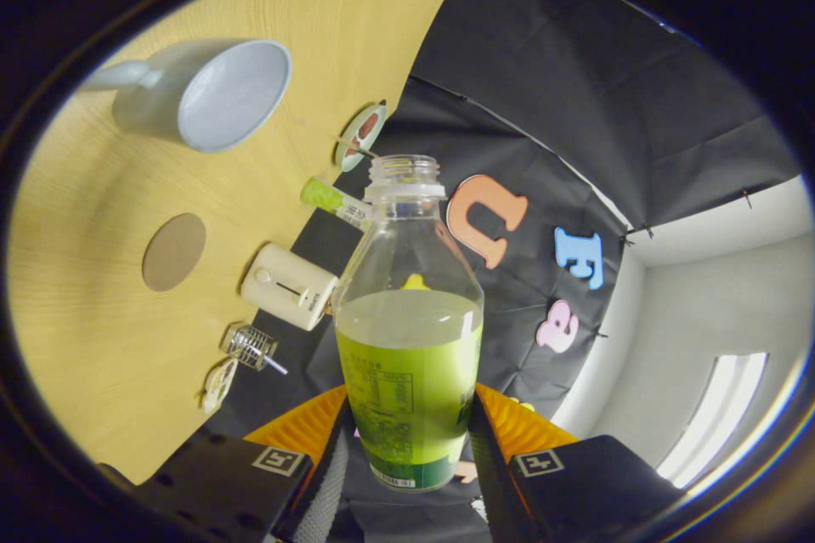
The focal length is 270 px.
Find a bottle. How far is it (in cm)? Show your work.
Pixel: (410, 295)
Endpoints: (335, 323), (481, 323)
Size in the image = 481 - 335 = 146 px
True size ≈ 5.5 cm
Distance = focal length · true size / size in the image = 270 · 5.5 / 146 = 10.2 cm
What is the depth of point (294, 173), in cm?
51.1
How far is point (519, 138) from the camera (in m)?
0.927
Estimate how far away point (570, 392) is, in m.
1.203
